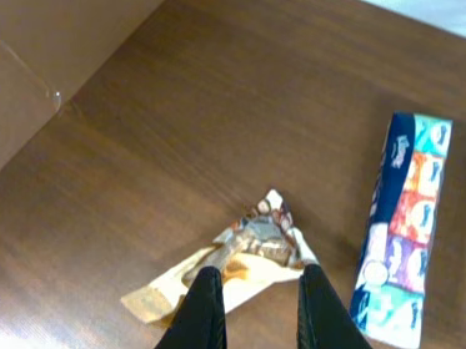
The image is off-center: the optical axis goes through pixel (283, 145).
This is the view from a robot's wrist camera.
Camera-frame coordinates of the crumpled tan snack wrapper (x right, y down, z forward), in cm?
(-4.2, 12.0, 46.0)
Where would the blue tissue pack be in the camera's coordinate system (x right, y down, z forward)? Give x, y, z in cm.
(13.6, 9.0, 44.9)
